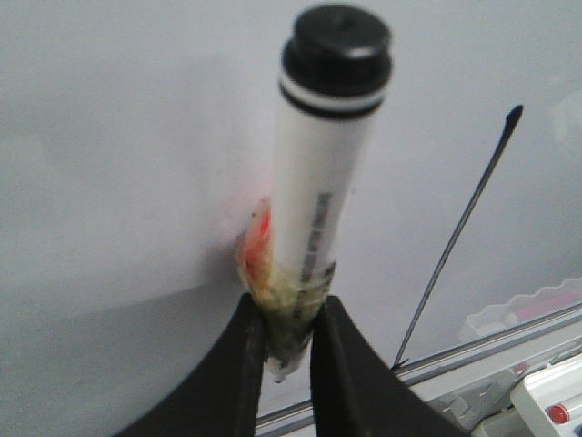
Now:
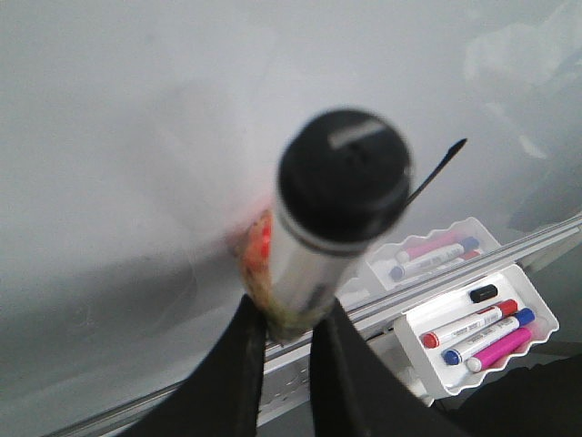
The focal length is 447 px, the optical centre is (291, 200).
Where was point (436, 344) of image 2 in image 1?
[567, 418]
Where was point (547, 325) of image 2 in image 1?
out of view
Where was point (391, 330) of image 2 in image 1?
[511, 407]
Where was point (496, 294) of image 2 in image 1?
out of view
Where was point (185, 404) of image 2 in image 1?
on the gripper
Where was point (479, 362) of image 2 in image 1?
out of view
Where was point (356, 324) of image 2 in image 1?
[463, 377]
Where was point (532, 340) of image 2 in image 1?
out of view
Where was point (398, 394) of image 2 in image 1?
on the gripper
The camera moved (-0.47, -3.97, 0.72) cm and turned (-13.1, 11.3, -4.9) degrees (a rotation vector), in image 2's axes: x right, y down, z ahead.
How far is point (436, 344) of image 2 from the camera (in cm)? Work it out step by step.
In image 1: (567, 418)
Lens distortion: small
Without the rotation = (567, 418) rotated by (13.1, -11.3, 4.9) degrees = (429, 305)
Shift in y = 305 - 344 = -39 px
Pixels from centre = 305 - 200 = 105 px
Depth = (focal length * move down - pixels from centre * move ahead) / shift = (447 * (-3.97) - 105 * 0.72) / (-39) = (-1774.59 - 75.6) / (-39) = -1850.19 / (-39) = 47.4 cm
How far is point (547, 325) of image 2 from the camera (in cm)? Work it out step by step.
In image 1: out of view, so can't triangulate
Depth ~ 53.9 cm
